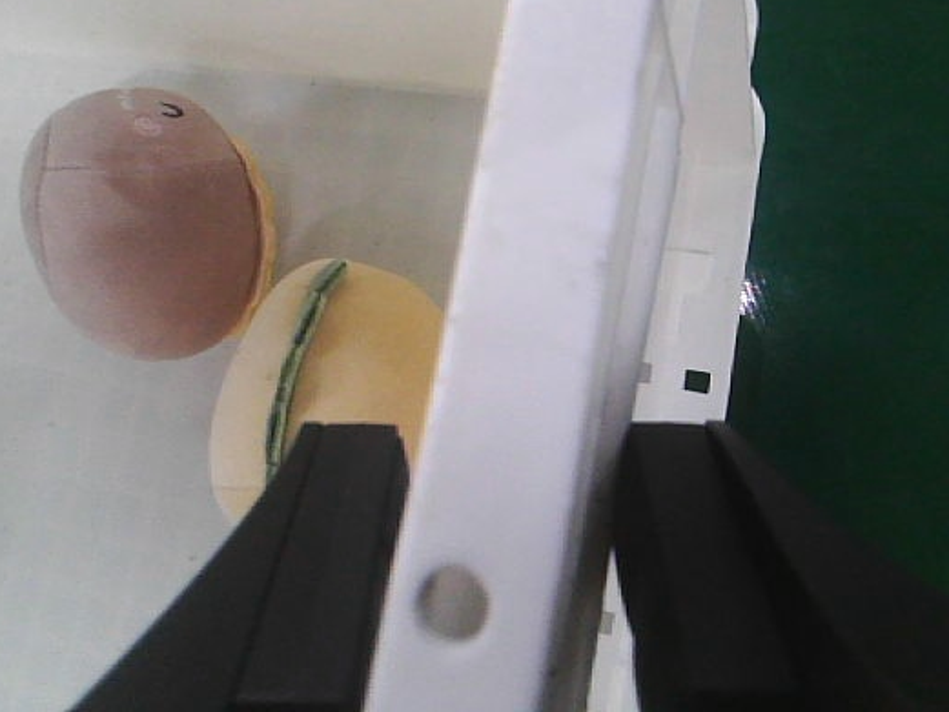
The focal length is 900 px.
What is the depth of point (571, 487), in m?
0.077
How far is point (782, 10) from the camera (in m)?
0.362
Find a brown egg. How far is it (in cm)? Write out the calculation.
Position in the image: (142, 201)
Edge pixels: (86, 97), (210, 345)
Apparent size = √((210 − 86)² + (345 − 97)²) = 277 px
Physical size ≈ 9.0 cm
Depth = focal length × physical size ÷ apparent size = 900 × 9.0 ÷ 277 = 29.2 cm
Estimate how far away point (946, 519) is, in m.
0.297
